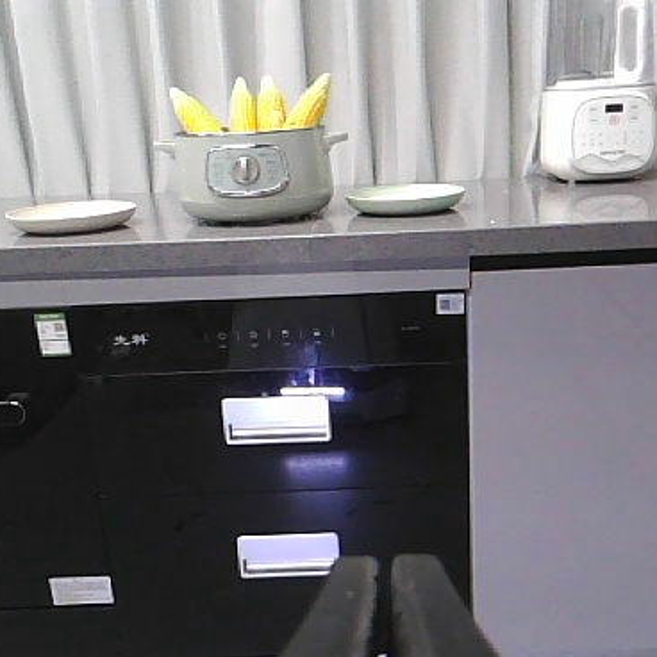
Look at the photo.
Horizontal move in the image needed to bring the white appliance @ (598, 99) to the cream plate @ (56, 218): left.
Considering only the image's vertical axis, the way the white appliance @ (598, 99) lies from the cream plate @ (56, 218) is up.
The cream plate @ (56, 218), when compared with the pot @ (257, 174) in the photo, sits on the left.
